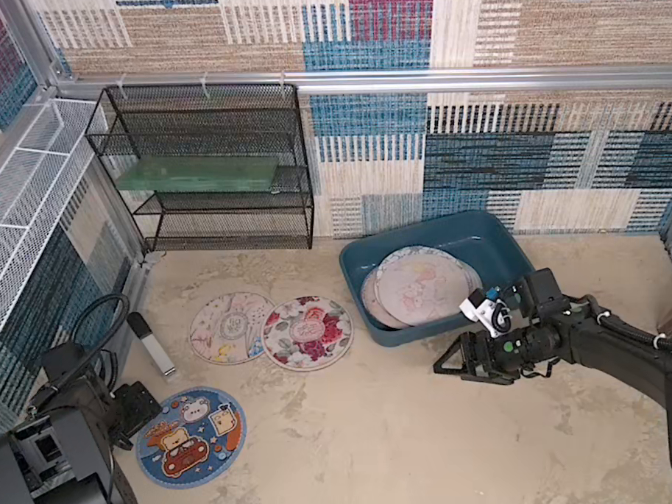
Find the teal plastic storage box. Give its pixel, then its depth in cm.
(502, 262), 117.2 cm
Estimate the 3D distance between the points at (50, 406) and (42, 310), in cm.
44.1
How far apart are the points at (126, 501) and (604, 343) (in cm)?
53.0
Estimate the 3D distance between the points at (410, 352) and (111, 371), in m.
0.507
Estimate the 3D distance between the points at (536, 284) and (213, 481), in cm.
59.5
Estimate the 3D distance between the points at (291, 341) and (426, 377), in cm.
26.6
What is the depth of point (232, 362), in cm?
104.1
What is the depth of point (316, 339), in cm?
106.6
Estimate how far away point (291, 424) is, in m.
0.963
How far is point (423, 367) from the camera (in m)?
1.032
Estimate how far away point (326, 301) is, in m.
1.123
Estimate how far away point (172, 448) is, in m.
0.935
